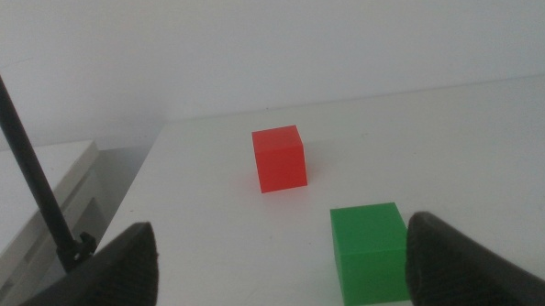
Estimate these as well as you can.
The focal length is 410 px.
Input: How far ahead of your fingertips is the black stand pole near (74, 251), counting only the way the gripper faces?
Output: 30.8 centimetres more.
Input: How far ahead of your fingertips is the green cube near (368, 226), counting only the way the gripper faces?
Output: 16.5 centimetres more.
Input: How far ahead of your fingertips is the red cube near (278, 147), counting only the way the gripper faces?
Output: 30.5 centimetres more.
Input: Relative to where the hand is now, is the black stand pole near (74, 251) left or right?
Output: Easy: left.
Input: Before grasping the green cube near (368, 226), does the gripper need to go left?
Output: no
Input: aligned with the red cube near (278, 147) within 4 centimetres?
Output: no
